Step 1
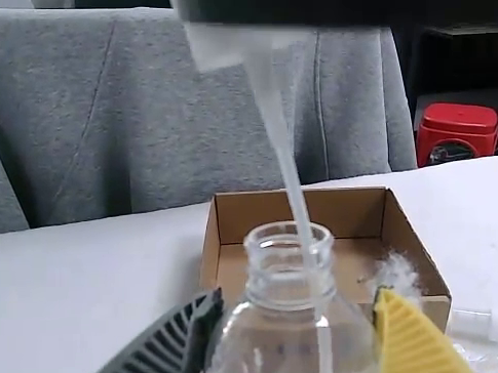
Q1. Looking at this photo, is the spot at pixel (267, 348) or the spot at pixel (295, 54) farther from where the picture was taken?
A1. spot at pixel (295, 54)

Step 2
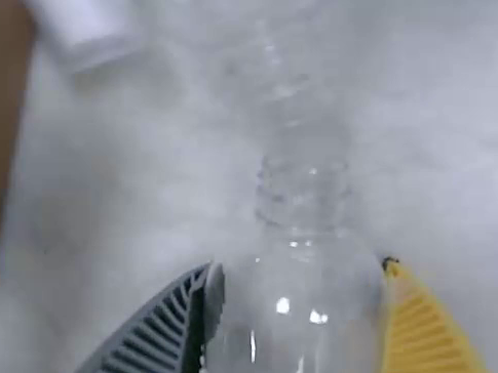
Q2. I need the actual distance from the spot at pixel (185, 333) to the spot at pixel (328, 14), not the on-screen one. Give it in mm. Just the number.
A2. 84

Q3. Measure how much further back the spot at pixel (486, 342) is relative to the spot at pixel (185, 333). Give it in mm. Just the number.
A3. 40

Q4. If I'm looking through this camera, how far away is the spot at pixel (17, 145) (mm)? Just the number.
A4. 134

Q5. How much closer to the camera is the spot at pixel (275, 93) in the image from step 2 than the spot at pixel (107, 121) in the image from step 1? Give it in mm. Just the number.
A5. 362

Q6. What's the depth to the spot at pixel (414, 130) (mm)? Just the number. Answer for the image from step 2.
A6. 124

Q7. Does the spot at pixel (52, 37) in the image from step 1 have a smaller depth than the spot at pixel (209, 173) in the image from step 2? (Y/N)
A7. N

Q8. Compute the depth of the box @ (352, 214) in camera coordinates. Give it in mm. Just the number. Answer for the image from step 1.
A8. 442

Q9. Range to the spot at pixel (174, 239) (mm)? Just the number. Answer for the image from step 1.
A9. 454

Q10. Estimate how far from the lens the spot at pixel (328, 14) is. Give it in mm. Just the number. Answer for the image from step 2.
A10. 117

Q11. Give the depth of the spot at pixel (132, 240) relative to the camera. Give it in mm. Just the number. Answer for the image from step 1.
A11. 457

